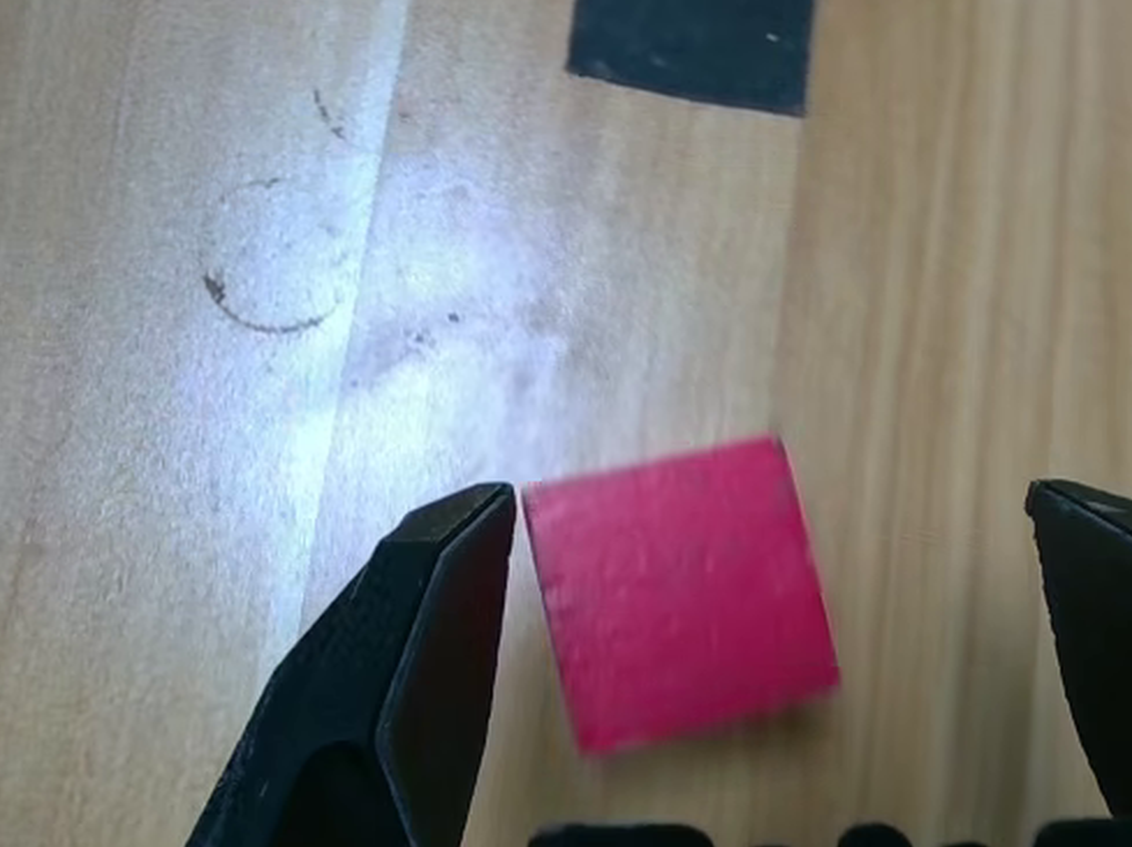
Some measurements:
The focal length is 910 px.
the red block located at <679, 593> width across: 3.8 centimeters
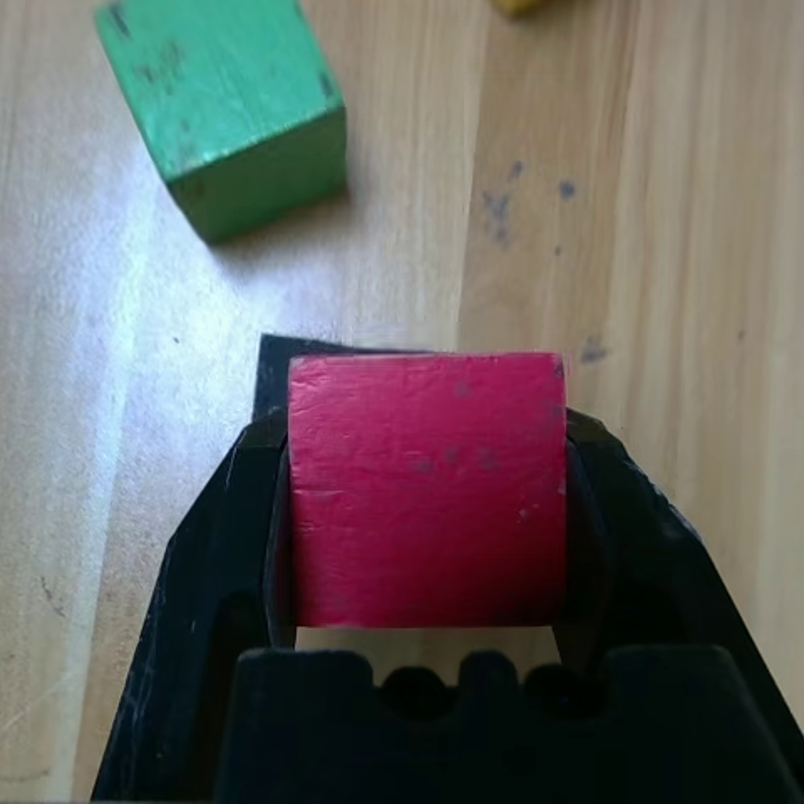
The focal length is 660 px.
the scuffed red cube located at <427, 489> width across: 4.0 centimeters
